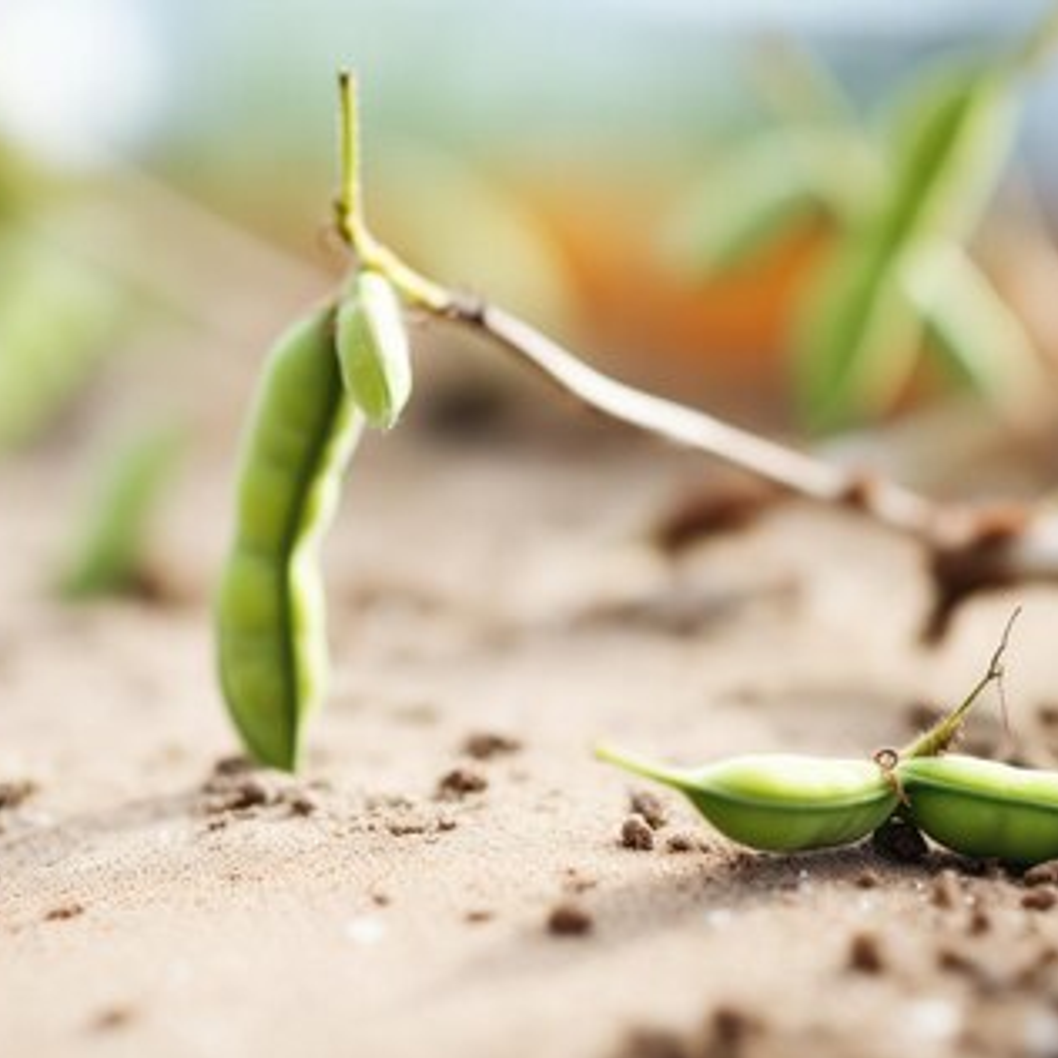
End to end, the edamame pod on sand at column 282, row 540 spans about 51 millimeters.
